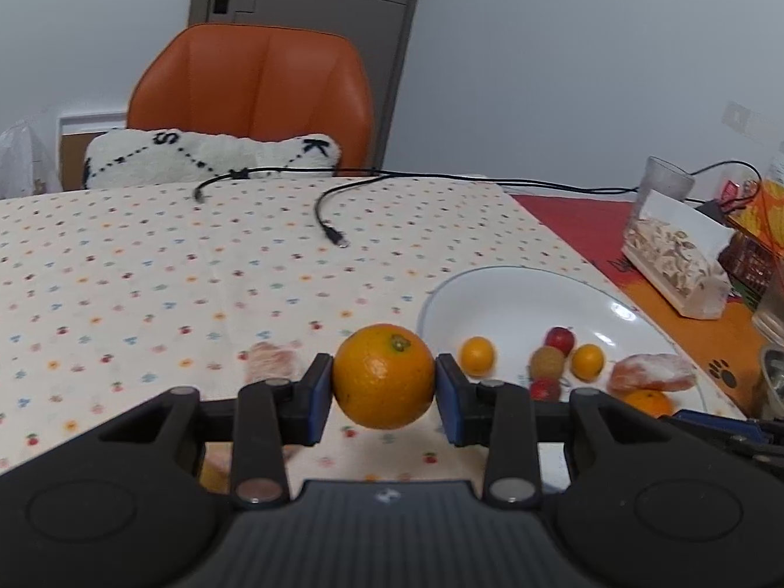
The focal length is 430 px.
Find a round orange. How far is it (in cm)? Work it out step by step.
Position in the image: (383, 367)
Opposite edges: (383, 324), (383, 429)
Span in pixels = 429 - 324 = 105 px
Actual span ≈ 3.5 cm
Distance = focal length × actual span / span in pixels = 430 × 3.5 / 105 = 14.3 cm
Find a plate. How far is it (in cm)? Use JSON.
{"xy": [502, 304], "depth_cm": 31.5}
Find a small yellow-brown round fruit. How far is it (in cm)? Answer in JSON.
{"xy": [548, 362], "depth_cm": 26.0}
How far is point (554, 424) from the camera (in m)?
0.10
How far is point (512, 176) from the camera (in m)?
1.23
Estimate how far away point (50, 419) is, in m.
0.17
